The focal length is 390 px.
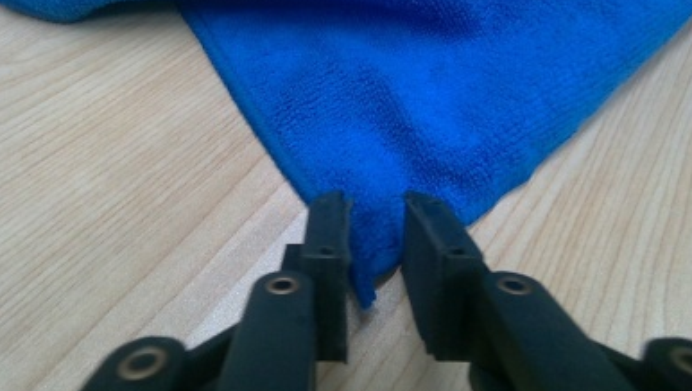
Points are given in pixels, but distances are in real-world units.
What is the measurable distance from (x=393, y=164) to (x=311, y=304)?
2.14 inches

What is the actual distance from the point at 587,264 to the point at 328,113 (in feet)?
0.287

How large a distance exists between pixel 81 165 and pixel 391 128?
99mm

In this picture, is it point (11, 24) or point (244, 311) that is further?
point (11, 24)

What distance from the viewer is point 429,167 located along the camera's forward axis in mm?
106

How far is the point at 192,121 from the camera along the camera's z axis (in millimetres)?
131

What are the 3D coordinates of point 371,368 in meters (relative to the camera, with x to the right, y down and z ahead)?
(0.007, 0.045, 0.099)

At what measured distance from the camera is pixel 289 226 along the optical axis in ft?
0.379

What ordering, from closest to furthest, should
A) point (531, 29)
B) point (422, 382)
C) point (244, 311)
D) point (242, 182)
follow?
point (244, 311)
point (422, 382)
point (242, 182)
point (531, 29)

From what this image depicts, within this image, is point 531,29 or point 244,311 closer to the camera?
point 244,311

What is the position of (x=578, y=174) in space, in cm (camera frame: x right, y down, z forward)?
(7.5, -0.7, 12.7)

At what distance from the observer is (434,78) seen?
130mm

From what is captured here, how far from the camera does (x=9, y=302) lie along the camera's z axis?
0.102m

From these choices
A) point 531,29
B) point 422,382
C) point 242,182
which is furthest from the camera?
point 531,29

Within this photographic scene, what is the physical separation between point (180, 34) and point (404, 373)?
0.142 m

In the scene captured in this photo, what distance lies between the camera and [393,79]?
0.126 meters

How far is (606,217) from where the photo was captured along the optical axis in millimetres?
121

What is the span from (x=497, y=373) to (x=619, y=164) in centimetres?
10.0

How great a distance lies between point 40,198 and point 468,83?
0.460 feet

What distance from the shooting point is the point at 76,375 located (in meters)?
0.095

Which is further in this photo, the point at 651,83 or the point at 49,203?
the point at 651,83

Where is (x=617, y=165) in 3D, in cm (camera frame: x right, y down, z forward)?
(8.9, -1.0, 13.0)

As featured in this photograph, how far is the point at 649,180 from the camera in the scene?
12.8cm
